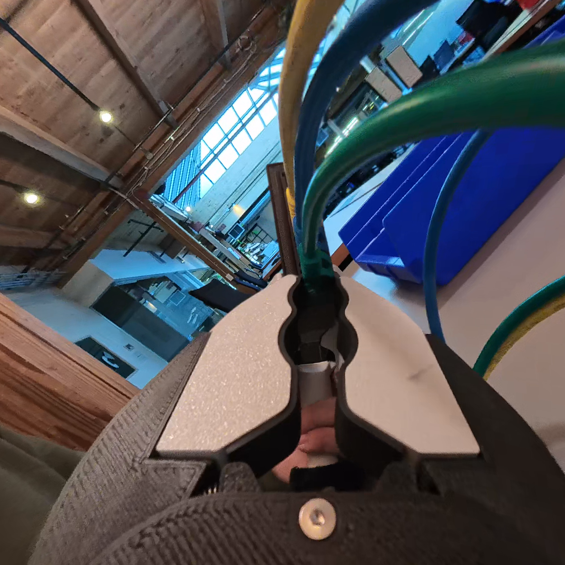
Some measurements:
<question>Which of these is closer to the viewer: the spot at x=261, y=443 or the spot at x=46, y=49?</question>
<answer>The spot at x=261, y=443 sits closer.</answer>
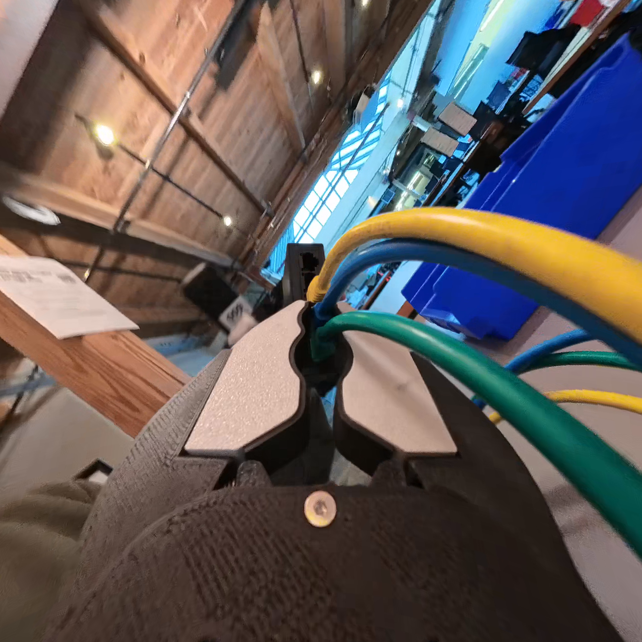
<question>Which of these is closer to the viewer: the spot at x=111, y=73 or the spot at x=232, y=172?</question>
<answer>The spot at x=111, y=73 sits closer.</answer>
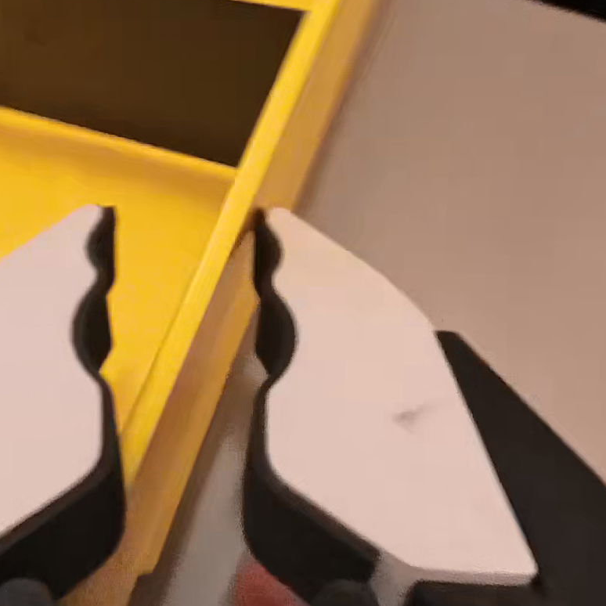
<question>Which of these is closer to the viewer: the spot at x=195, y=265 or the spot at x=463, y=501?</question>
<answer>The spot at x=463, y=501 sits closer.</answer>
